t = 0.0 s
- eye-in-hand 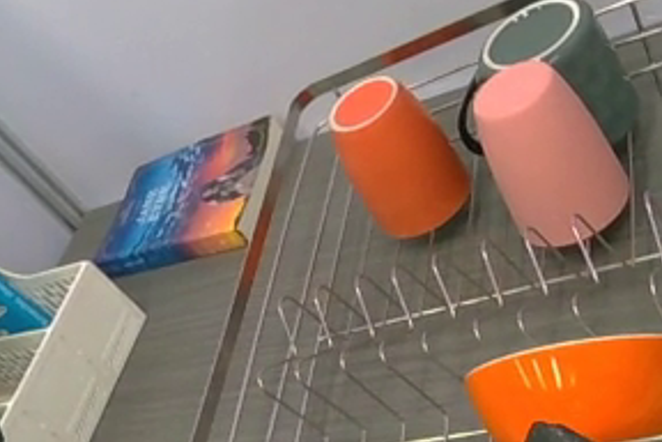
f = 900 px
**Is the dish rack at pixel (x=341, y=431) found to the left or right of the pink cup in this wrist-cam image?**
left

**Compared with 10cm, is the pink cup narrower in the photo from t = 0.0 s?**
yes

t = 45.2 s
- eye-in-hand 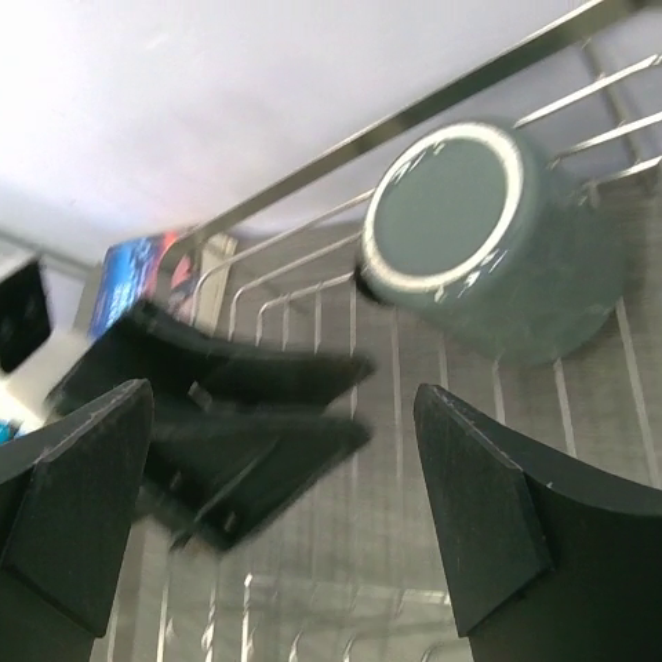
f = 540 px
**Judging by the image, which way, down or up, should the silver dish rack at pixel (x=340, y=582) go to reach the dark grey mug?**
up

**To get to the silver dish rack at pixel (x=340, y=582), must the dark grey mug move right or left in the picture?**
left

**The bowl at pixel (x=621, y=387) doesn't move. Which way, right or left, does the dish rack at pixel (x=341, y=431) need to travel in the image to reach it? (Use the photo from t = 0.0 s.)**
right

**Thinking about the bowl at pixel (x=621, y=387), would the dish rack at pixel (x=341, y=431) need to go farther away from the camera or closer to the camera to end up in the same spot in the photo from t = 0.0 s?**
closer

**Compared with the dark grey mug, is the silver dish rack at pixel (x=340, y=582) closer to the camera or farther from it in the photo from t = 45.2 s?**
farther

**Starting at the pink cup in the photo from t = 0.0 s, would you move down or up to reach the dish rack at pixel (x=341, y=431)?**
down

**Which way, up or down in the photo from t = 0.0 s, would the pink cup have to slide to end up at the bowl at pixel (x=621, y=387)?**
down

